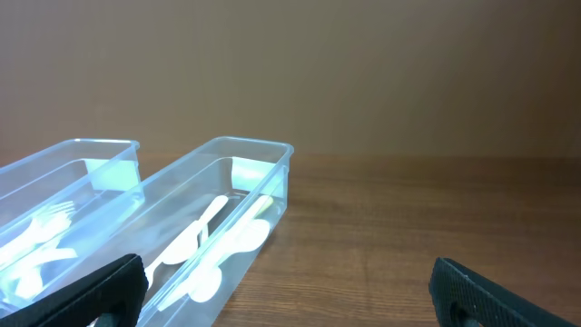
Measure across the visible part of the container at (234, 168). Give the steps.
True span ≈ 13.9 cm
Opposite edges: (143, 201), (236, 285)
Apparent span = √((236 - 143)² + (285 - 201)²) = 125 px
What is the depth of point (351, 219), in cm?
41.8
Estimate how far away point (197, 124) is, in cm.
61.3
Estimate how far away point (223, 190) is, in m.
0.47
